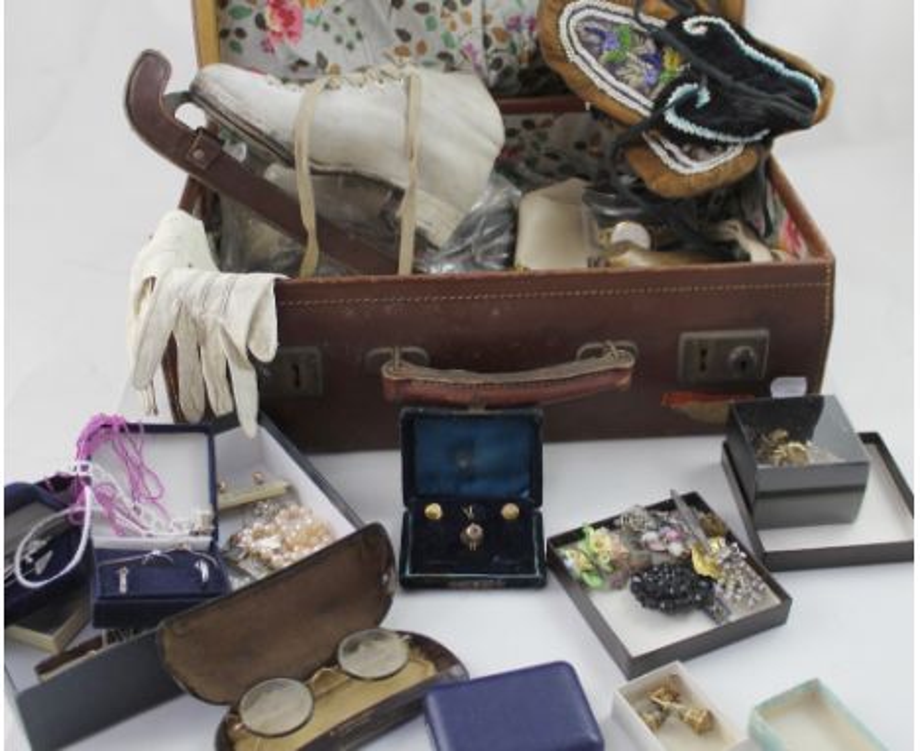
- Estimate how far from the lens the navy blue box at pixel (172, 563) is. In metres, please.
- Roughly 1.25 metres from the viewpoint.
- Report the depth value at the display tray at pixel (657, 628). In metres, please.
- 1.28 metres or so.
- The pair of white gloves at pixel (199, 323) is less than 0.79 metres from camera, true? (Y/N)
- N
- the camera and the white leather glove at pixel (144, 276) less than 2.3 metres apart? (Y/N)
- Y
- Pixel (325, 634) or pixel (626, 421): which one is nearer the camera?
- Should be pixel (325, 634).
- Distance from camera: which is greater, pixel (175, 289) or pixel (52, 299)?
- Looks like pixel (52, 299).
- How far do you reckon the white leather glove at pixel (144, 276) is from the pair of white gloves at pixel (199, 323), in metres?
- approx 0.05 metres
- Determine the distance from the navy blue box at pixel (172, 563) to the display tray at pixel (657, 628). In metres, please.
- Looks like 0.33 metres.
